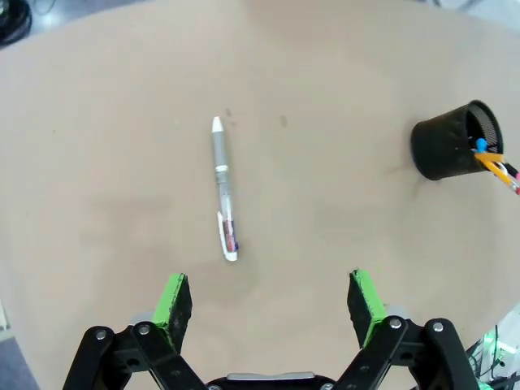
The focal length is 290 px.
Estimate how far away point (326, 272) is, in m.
0.305
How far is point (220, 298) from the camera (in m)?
0.282
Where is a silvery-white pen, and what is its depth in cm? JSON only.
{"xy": [224, 215], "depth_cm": 28.1}
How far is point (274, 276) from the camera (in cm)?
29.4
